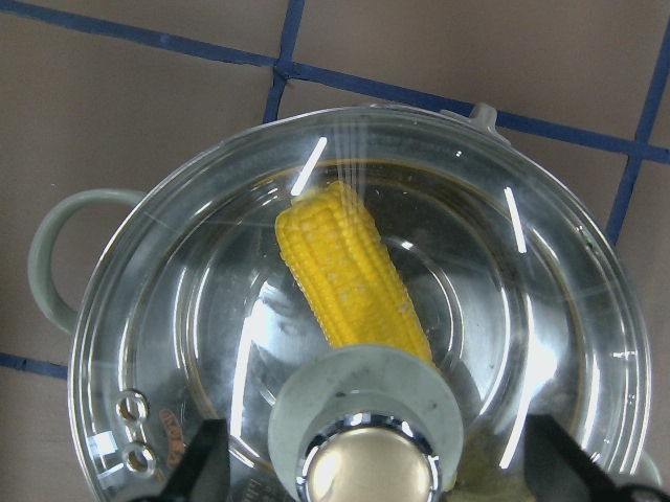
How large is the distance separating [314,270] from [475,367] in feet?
0.422

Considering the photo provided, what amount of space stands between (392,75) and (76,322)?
232 millimetres

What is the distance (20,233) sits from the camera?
1.093 feet

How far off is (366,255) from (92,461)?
152 millimetres

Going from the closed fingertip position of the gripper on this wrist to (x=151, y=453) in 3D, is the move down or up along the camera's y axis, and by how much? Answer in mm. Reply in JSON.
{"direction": "down", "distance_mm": 35}

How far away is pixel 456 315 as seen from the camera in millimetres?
298

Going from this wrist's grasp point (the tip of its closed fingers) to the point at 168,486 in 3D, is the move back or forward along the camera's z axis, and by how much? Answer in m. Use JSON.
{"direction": "back", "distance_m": 0.049}

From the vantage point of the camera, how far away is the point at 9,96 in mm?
319

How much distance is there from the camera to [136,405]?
0.222 metres

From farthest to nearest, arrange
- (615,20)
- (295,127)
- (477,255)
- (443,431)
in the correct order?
(615,20), (477,255), (295,127), (443,431)

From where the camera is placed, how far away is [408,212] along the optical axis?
269 mm

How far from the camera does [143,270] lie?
0.212 m

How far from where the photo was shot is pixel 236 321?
0.957 ft

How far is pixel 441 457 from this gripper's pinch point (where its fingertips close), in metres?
0.027

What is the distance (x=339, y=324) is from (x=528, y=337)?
0.345ft

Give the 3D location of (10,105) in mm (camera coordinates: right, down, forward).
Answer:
(-220, -95, 320)

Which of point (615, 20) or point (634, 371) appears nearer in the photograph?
point (634, 371)

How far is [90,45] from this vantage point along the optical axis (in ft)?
1.027

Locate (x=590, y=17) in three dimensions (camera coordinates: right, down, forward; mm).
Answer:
(161, -149, 310)

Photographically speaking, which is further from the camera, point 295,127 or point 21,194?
point 21,194

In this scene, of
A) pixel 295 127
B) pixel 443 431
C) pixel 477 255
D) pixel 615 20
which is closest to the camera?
pixel 443 431

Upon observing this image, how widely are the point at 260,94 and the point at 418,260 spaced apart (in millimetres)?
149

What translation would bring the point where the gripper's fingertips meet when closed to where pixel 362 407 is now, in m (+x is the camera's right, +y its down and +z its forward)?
(-0.004, -0.010, -0.008)

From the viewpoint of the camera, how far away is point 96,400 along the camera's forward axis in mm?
210

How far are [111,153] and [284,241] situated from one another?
0.537 feet

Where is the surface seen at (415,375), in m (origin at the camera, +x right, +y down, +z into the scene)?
(0.026, 0.044, 0.168)

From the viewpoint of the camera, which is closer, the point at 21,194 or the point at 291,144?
the point at 291,144
